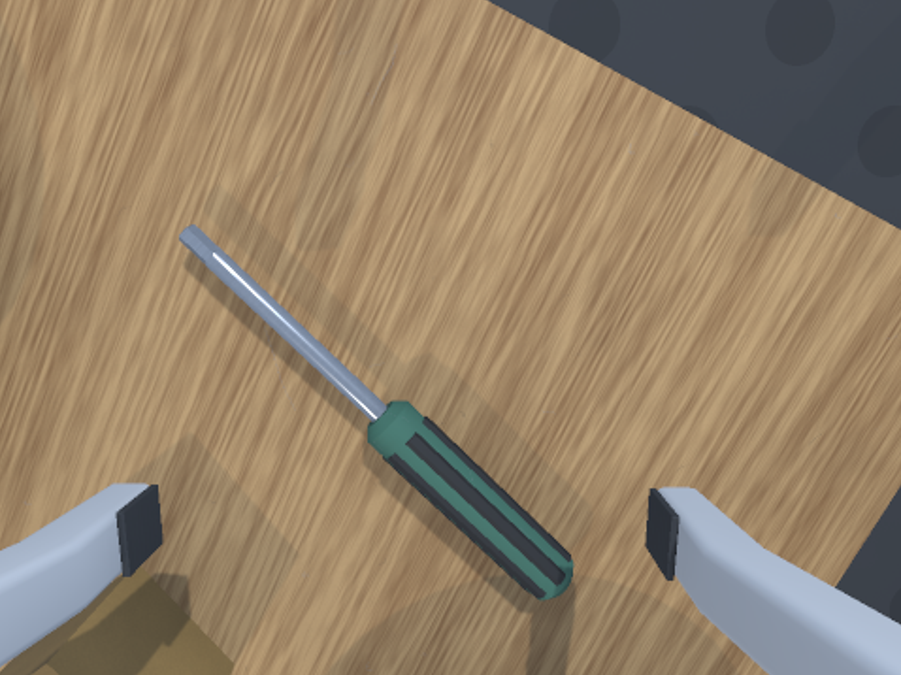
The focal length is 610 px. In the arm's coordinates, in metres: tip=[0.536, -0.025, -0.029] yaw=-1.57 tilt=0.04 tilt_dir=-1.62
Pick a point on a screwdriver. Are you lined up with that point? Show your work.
Screwdriver: pixel (417, 447)
Going straight down, the gripper lands at: (411, 447)
Offset right in the picture ≈ 0.002 m
Offset up in the picture ≈ 0.000 m
Picture right, in the arm's axes = (cos(yaw), sin(yaw)) = (cos(-1.57), sin(-1.57)) = (0.001, -1.000)
Picture up, in the arm's axes = (-sin(yaw), cos(yaw)) = (1.000, 0.001)
Move = offset right * picture right + offset up * picture up = 0.002 * (0.001, -1.000) + 0.000 * (1.000, 0.001) = (0.000, -0.002) m
Target = tip + move = (0.536, -0.025) + (0.000, -0.002) = (0.536, -0.027) m
Length of the move = sqrt(0.000^2 + (-0.002)^2) = 0.002 m
Lined up (within 0.02 m)? 0.002 < 0.02, so yes
